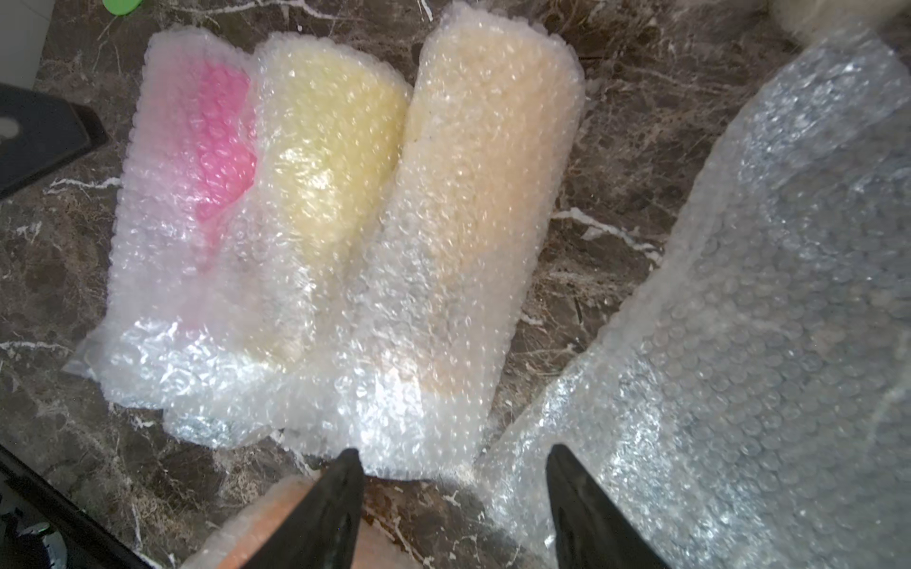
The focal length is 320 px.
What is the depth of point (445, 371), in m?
0.161
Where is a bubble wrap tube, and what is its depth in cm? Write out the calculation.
Position in the image: (415, 352)
Edges: (382, 226), (530, 275)
Apparent size = √((530 - 382)² + (275 - 226)²) = 156 px
True size ≈ 8.0 cm
Distance = focal length × true size / apparent size = 320 × 8.0 / 156 = 16.4 cm
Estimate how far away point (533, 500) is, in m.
0.213
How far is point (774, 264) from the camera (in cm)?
18.4
